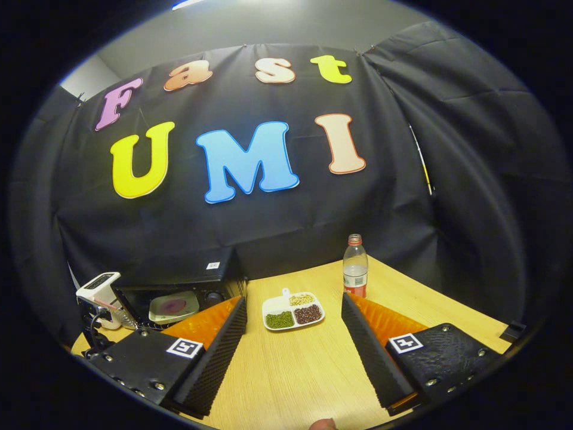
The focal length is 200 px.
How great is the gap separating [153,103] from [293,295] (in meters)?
1.163

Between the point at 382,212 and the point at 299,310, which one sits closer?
the point at 299,310

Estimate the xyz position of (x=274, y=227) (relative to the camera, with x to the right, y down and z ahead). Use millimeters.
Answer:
(-50, 56, 771)

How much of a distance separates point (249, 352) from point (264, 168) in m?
0.711

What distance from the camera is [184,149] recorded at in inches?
26.30

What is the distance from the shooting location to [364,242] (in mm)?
851

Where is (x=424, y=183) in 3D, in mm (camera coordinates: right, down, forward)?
(726, -193, 805)

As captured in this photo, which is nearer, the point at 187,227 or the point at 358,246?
the point at 358,246

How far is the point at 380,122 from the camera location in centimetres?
82.3

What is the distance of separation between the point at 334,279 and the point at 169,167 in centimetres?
83.6

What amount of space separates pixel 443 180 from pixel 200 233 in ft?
3.743

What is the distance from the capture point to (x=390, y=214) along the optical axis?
0.853 m

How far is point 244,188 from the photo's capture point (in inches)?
28.83

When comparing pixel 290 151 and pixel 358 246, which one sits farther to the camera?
pixel 290 151

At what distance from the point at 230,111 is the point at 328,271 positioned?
89.1 centimetres

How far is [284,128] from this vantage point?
751 millimetres

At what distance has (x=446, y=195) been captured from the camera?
68.8 cm

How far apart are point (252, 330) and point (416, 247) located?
88.5 cm

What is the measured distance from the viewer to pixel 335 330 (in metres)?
0.396

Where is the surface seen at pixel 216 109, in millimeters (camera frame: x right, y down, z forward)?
(-312, -531, 687)

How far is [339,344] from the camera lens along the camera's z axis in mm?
339
